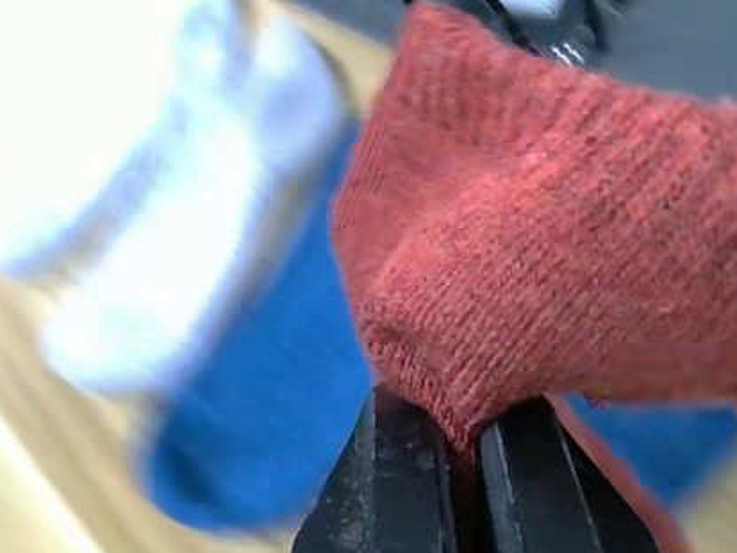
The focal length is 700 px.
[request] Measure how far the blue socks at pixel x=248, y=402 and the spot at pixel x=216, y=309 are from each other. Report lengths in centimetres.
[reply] About 4.1 centimetres
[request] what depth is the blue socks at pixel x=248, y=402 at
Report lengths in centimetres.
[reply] About 24.6 centimetres
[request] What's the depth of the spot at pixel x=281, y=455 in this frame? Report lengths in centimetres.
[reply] About 23.5 centimetres
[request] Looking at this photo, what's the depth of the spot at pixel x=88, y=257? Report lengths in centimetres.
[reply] About 31.7 centimetres
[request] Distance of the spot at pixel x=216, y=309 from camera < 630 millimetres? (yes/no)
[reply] Yes
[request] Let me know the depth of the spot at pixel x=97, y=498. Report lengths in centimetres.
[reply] About 27.4 centimetres
